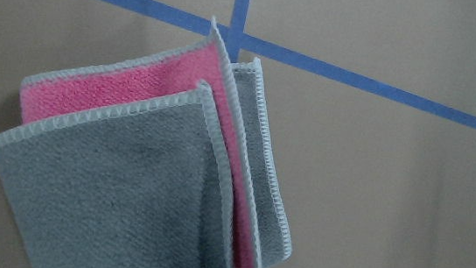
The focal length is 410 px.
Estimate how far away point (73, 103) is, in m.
0.193
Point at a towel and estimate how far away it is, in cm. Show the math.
Location: (118, 191)
Endpoints: (21, 235), (231, 185)
Size in the image = sqrt((231 - 21)^2 + (235 - 185)^2) = 216 px
Physical size: about 9.9 cm
Distance from the camera = focal length * physical size / size in the image = 410 * 9.9 / 216 = 18.8 cm
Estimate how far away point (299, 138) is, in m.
0.269
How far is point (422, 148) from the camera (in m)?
0.320
